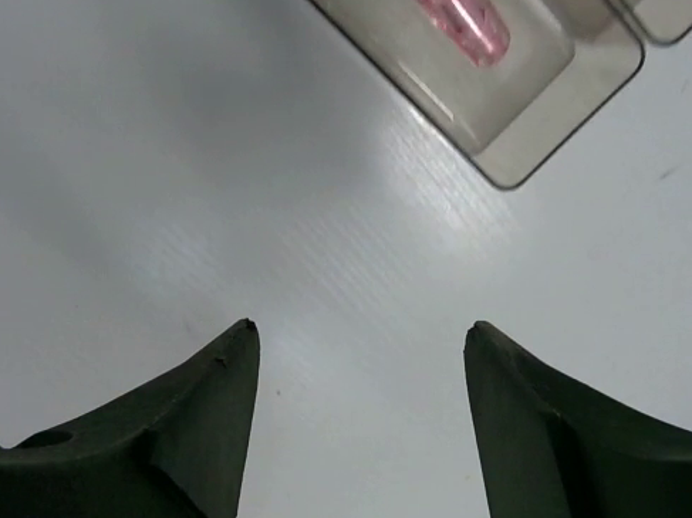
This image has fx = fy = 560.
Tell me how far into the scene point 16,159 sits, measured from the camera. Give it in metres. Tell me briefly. Somewhere near 0.272 m.
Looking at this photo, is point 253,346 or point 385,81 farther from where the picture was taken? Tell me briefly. point 385,81
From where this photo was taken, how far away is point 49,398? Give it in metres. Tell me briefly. Estimated at 0.323 m.
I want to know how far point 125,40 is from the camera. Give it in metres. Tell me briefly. Close to 0.254 m.
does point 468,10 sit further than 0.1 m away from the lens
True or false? true
